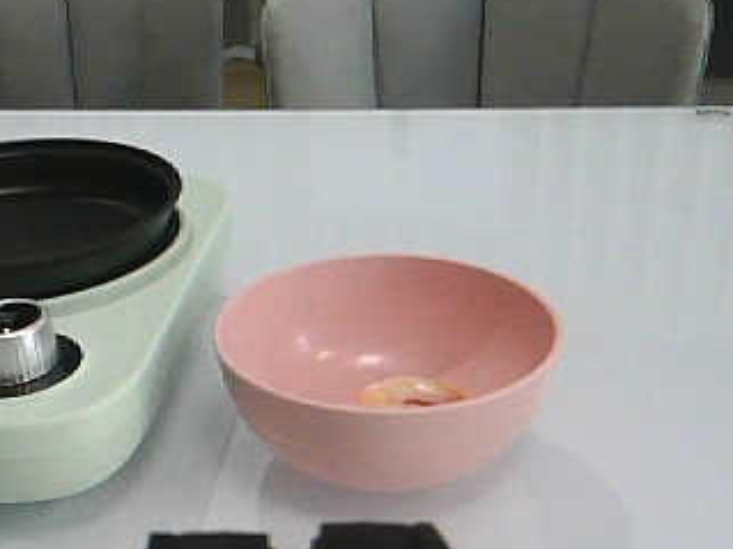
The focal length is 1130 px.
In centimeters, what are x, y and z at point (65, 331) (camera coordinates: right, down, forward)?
(-11.6, 2.2, 42.9)

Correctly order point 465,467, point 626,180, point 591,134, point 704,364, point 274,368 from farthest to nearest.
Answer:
point 591,134
point 626,180
point 704,364
point 274,368
point 465,467

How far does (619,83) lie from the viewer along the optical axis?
1.25 metres

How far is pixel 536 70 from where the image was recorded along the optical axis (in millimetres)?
1315

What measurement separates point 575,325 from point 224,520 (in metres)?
0.22

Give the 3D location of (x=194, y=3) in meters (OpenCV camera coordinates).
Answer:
(-0.258, -0.404, 1.686)

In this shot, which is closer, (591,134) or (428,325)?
(428,325)

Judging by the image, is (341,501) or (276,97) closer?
(341,501)

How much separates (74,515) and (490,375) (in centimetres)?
17.6

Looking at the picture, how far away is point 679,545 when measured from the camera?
408 millimetres

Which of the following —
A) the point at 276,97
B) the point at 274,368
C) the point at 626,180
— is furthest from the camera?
the point at 276,97

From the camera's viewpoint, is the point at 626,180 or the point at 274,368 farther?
the point at 626,180

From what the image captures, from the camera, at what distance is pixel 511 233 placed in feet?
2.20

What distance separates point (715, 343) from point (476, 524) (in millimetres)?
187

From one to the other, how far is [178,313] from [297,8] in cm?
87.4

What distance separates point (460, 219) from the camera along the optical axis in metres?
0.69

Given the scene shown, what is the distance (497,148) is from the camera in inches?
31.93

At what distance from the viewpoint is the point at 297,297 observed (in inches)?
18.79

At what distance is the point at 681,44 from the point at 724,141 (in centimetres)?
41.3

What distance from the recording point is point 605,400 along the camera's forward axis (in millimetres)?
498

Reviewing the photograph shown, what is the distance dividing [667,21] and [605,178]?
0.51m

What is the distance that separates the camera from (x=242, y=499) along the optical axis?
1.405 feet

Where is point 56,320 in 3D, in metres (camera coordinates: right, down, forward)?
(-0.122, 0.018, 0.437)
